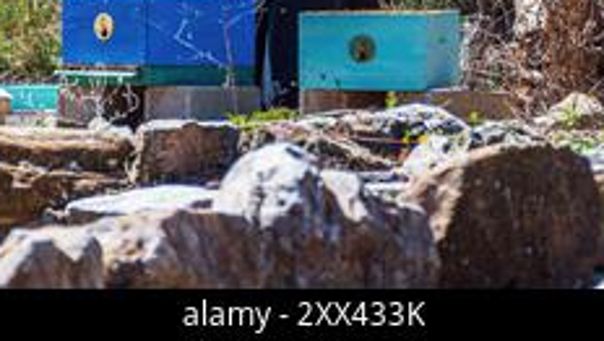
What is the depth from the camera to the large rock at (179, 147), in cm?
1255.3
